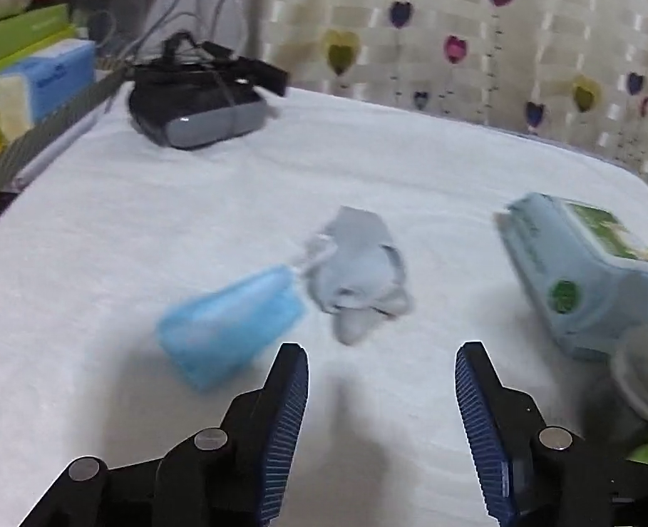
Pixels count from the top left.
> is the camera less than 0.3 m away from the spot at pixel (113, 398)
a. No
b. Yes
b. Yes
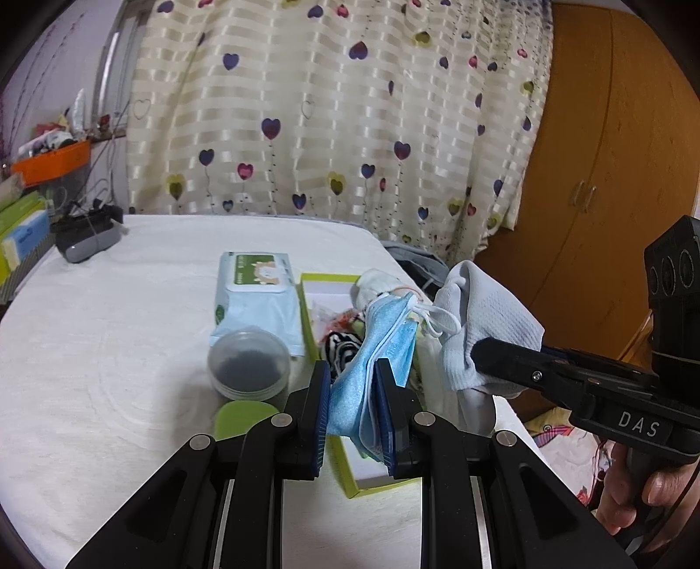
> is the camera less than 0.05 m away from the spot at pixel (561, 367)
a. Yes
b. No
b. No
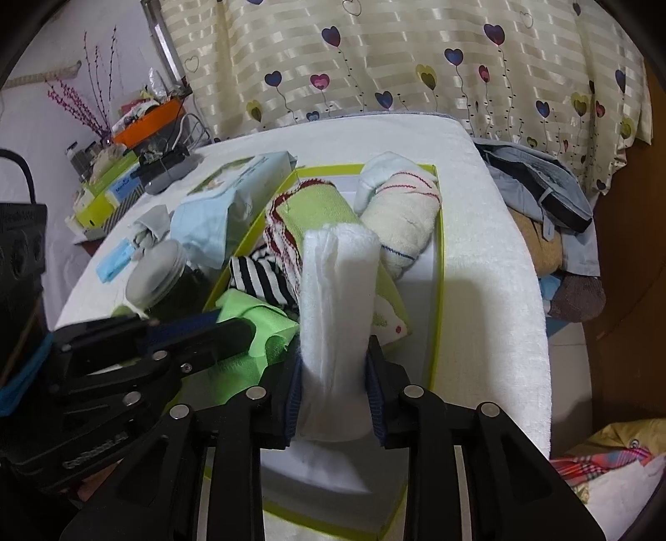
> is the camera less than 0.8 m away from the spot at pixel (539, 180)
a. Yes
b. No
a. Yes
